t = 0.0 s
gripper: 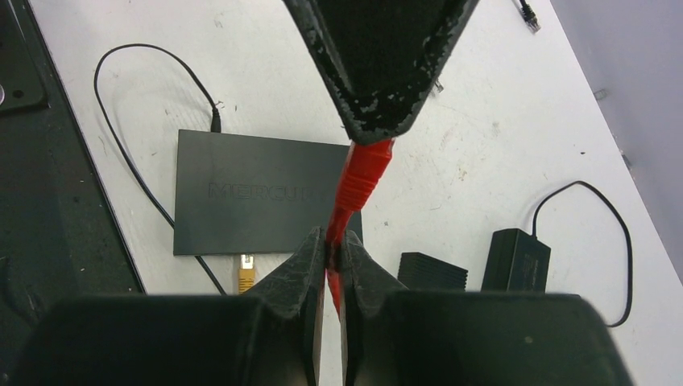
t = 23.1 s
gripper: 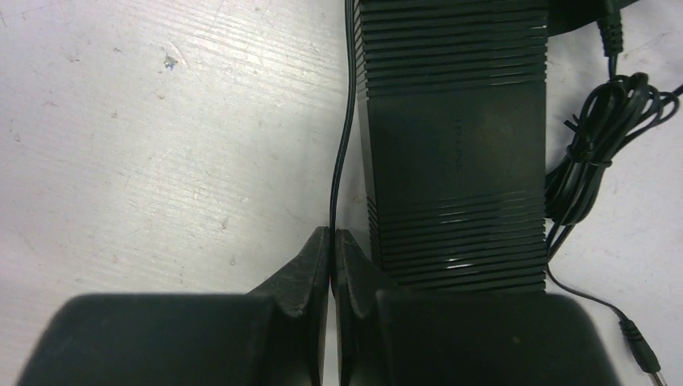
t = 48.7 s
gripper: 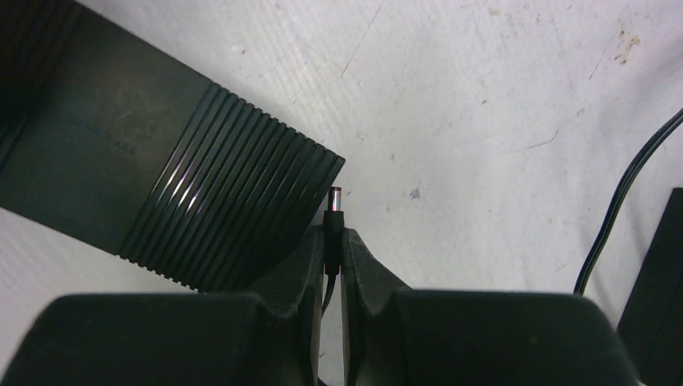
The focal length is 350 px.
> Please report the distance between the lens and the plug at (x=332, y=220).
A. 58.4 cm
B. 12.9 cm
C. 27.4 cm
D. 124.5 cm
B
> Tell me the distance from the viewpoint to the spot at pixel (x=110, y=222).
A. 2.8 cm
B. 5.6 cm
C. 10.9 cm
C
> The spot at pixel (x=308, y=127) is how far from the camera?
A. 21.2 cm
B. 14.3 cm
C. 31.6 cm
B
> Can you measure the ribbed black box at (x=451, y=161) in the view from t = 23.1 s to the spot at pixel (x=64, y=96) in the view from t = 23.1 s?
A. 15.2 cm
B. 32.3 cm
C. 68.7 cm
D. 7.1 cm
A
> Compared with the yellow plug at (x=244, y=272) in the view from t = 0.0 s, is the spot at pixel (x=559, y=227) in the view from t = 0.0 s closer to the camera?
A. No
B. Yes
A
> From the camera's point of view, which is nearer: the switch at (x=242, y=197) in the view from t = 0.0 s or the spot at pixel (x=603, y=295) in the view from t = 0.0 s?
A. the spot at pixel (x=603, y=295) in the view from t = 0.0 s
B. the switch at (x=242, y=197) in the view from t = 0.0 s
B
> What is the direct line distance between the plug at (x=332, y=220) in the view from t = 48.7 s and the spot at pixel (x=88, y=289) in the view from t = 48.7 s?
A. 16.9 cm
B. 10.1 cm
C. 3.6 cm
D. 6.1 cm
B
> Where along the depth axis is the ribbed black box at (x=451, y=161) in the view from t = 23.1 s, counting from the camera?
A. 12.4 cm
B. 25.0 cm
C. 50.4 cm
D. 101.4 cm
A
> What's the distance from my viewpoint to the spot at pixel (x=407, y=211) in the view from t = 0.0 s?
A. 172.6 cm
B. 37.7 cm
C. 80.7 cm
B
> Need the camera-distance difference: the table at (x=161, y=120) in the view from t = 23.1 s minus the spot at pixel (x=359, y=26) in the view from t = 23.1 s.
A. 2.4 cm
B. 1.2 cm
A
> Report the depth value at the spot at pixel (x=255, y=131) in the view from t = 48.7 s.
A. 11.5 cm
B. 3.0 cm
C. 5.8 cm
A
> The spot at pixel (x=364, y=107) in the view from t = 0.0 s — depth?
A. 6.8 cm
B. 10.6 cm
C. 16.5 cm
A
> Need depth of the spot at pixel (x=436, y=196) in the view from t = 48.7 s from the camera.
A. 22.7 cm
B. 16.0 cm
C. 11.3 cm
B
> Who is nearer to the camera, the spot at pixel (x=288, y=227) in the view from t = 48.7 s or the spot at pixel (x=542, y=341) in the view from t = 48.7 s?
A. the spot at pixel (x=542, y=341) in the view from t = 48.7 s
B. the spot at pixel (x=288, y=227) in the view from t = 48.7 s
A
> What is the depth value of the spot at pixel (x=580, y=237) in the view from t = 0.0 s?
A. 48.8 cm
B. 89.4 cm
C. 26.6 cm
A
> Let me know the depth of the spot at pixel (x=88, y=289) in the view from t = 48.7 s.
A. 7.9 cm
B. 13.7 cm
B
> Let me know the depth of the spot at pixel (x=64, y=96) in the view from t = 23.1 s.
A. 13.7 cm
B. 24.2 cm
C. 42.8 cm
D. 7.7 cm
A
